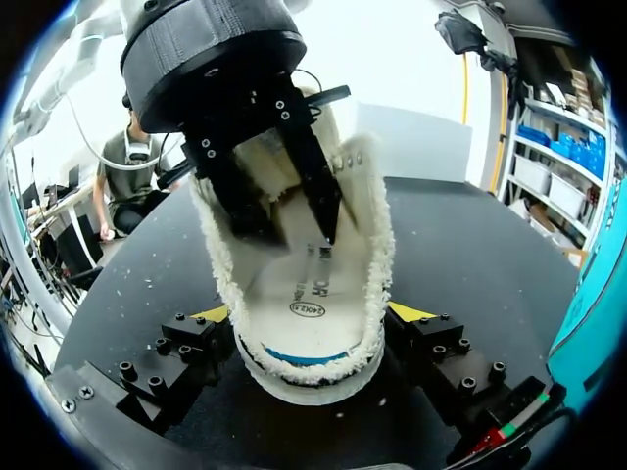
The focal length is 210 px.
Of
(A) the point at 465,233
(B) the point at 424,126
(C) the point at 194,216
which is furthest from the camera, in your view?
(B) the point at 424,126

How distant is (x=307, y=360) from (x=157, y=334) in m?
0.113

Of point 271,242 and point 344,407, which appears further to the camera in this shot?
point 271,242

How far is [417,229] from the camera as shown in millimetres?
214

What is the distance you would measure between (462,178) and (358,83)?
1242 millimetres

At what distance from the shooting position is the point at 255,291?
0.106 metres

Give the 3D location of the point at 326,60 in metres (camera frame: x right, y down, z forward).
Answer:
(0.082, -1.213, 1.083)

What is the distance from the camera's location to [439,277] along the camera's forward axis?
0.487 ft

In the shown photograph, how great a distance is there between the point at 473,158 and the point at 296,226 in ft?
7.348

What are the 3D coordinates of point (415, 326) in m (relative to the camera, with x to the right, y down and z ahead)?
(0.041, 0.038, 0.071)

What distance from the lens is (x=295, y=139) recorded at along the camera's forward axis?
111mm

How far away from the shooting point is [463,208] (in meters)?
0.270

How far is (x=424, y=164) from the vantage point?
1.202ft

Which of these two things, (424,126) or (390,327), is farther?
(424,126)

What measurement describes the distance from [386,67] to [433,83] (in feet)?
1.366

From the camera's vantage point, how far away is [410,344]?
0.069 meters

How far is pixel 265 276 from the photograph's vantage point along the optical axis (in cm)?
11.8

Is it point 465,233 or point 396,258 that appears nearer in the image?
point 396,258

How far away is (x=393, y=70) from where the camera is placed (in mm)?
1097

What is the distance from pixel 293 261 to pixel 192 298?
0.277 ft

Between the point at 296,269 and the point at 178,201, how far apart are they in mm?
297

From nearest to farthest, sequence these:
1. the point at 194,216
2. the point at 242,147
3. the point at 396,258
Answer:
the point at 242,147, the point at 396,258, the point at 194,216

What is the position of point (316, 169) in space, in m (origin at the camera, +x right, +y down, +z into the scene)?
(0.001, -0.038, 0.121)
